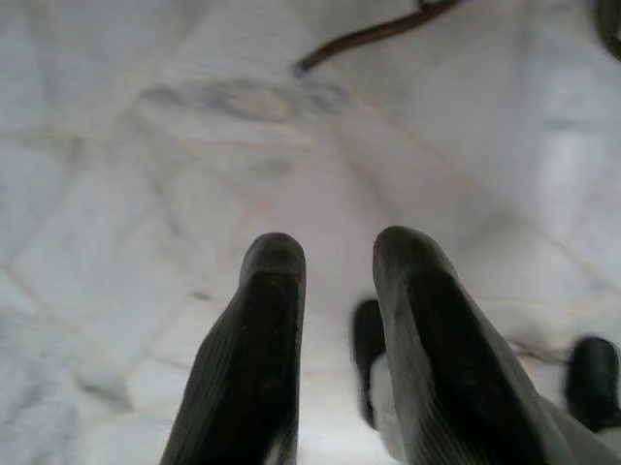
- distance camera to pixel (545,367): 578 mm
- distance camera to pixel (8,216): 766 mm
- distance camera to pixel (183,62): 764 mm
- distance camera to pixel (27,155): 776 mm
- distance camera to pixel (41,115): 782 mm
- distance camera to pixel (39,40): 799 mm
